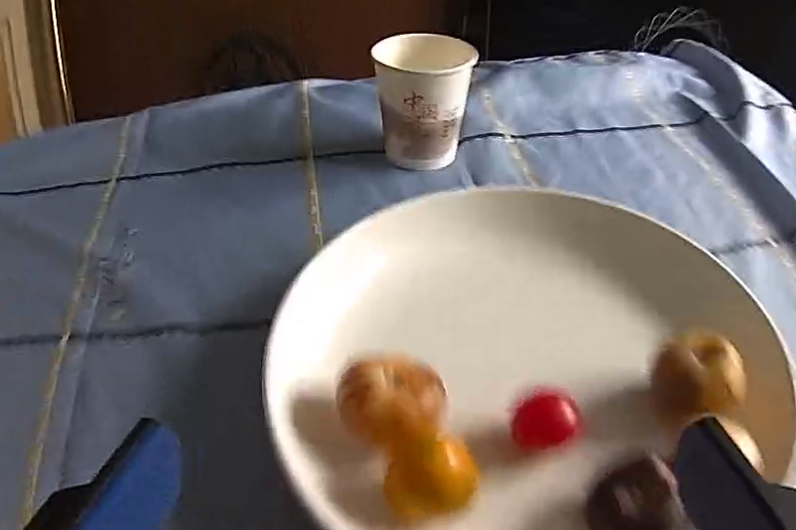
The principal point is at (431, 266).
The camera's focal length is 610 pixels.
Give the 3D coordinates of the paper cup relative to the camera origin, in mm, with the axis convention x right, y down, z forward.
(8, -110, 403)

